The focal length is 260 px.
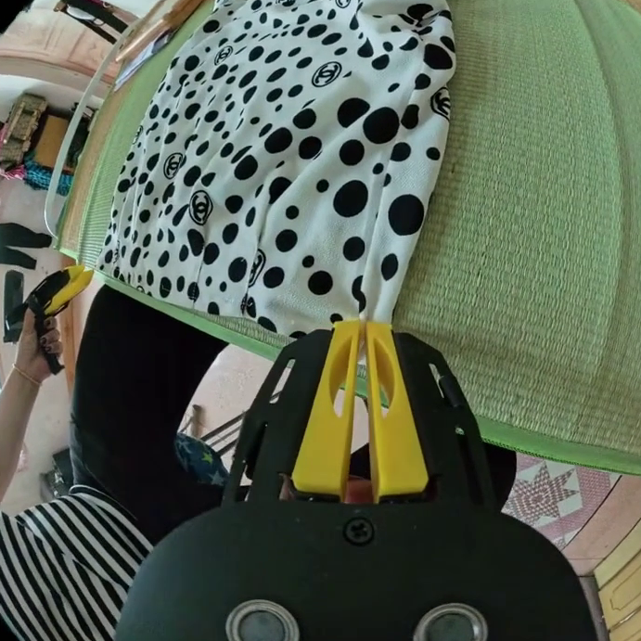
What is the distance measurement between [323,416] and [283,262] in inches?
5.81

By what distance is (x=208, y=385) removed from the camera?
1152 mm

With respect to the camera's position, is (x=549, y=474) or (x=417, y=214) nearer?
(x=417, y=214)

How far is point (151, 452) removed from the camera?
28.9 centimetres

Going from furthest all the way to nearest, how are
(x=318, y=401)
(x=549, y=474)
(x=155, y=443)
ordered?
(x=549, y=474)
(x=155, y=443)
(x=318, y=401)

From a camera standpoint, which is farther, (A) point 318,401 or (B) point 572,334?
(B) point 572,334

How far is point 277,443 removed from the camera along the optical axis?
0.223ft

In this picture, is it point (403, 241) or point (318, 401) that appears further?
point (403, 241)

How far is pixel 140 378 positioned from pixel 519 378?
0.428 metres

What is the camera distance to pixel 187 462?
310 millimetres

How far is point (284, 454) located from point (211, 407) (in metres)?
1.259

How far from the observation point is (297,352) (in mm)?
100

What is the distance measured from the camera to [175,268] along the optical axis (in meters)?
0.271

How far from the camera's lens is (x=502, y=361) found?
0.454ft

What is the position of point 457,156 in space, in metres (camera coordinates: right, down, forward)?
(0.094, -0.121, 0.150)

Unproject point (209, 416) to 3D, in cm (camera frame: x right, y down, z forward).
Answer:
(-55.0, 45.3, 116.2)

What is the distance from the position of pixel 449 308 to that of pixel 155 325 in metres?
0.376

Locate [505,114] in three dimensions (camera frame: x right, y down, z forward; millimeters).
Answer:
(132, -162, 128)

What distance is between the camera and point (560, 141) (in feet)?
0.360

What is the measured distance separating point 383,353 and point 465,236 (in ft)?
0.370

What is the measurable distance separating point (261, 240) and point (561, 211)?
0.749 ft

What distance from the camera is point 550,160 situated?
117 millimetres

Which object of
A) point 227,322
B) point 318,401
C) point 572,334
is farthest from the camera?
point 227,322
